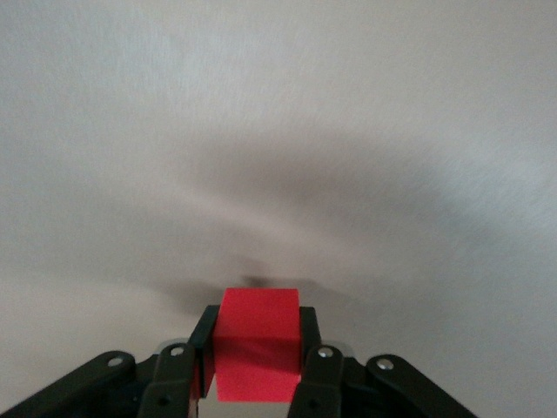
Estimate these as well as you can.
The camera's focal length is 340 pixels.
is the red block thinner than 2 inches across Yes
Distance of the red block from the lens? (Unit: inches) 5.2 inches
